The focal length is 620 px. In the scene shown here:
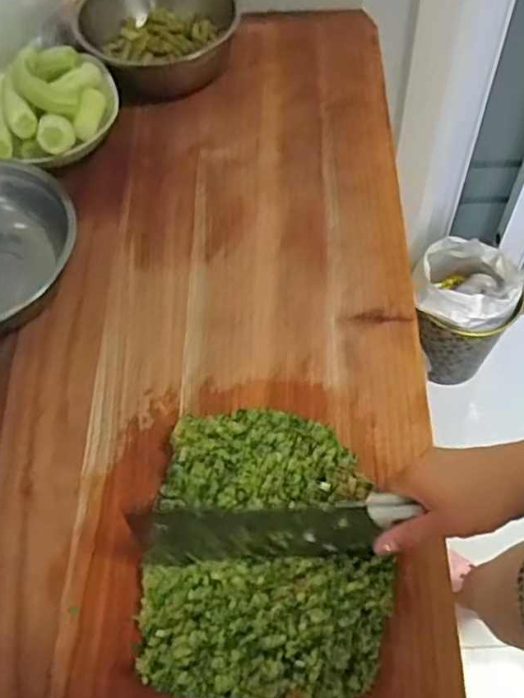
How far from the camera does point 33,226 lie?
2.312 ft

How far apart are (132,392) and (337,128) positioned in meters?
0.420

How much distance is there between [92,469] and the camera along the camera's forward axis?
574mm

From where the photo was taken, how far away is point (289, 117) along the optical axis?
2.630 feet

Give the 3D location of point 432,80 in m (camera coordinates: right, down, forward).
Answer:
(0.326, -0.507, 1.201)

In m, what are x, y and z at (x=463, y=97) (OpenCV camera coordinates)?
(0.391, -0.482, 1.213)

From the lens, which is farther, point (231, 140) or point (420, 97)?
point (420, 97)

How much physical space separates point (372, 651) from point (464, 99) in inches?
42.82

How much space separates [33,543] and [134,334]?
21.8cm

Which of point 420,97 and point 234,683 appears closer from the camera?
point 234,683

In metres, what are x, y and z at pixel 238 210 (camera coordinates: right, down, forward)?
(-0.025, -0.156, 0.730)

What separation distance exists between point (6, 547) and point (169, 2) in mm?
711

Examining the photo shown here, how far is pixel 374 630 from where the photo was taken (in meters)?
0.469

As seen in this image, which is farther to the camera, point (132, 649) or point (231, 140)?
point (231, 140)

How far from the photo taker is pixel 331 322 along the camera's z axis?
640mm

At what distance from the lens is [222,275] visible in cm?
66.6

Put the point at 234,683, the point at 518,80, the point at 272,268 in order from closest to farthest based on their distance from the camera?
the point at 234,683
the point at 272,268
the point at 518,80

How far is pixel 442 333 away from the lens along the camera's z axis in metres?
1.290

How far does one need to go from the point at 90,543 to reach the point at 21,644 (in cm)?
9.2

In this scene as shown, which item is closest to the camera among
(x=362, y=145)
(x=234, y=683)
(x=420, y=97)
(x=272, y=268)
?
(x=234, y=683)

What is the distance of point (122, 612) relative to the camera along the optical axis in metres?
0.508

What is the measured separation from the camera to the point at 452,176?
1.366 m

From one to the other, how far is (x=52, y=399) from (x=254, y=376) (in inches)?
7.63
